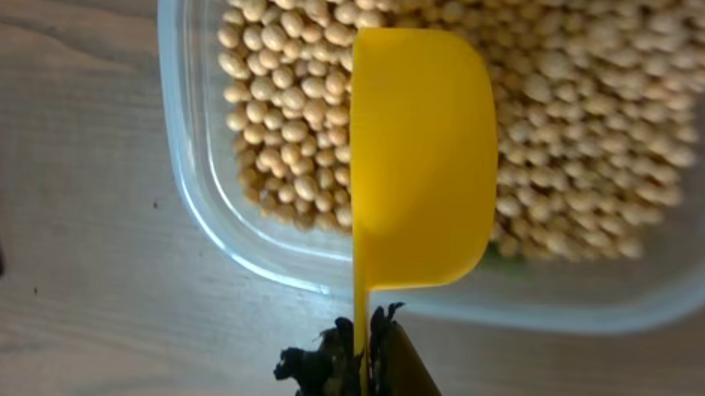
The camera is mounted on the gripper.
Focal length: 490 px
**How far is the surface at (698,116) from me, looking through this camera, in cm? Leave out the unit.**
13.6

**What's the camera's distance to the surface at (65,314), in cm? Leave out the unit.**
28.6

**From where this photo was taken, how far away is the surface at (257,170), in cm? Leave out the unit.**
15.6

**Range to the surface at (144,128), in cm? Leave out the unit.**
21.8

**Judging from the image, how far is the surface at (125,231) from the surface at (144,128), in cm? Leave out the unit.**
6.2

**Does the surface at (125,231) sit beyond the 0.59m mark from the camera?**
No.

